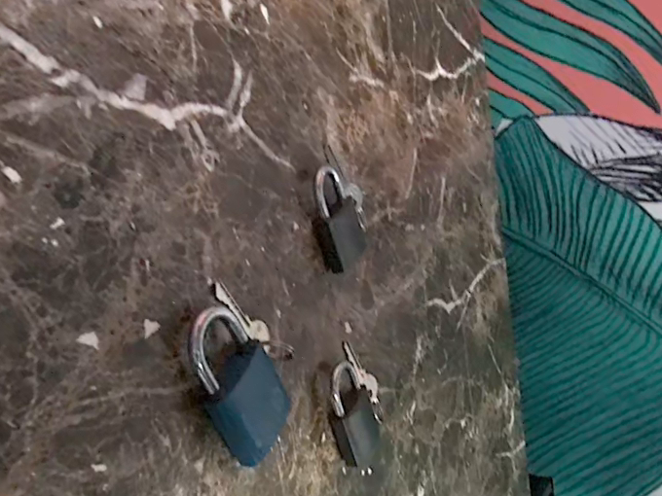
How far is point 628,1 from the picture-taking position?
65.1 centimetres

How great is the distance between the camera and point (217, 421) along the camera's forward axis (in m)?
0.254

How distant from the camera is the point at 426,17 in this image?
519 mm

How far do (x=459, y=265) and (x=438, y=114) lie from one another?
0.362ft

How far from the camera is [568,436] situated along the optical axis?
69.6 cm

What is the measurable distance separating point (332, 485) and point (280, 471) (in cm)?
4.8

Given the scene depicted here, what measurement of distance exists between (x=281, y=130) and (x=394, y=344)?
0.154m

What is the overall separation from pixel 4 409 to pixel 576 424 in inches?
24.85

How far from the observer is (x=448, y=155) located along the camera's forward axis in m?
0.534

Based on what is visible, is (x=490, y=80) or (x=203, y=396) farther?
(x=490, y=80)

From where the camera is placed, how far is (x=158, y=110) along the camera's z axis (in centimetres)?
25.6

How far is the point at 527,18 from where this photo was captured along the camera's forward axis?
27.37 inches

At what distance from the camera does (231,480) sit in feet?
0.872

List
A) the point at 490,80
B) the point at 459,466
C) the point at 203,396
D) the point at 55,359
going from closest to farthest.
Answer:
the point at 55,359 → the point at 203,396 → the point at 459,466 → the point at 490,80

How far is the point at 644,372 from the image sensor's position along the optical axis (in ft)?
2.159

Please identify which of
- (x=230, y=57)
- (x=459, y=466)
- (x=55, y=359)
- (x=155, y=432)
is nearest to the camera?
(x=55, y=359)

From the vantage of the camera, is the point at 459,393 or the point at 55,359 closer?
the point at 55,359

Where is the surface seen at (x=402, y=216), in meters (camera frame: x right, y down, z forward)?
(0.045, -0.018, 0.444)

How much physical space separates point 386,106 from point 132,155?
0.230 meters

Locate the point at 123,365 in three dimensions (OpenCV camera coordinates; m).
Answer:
(-0.074, 0.039, 0.224)

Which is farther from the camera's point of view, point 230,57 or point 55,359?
point 230,57

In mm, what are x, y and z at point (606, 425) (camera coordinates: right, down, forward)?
(278, 173, 678)

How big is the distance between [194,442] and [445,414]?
26.5cm
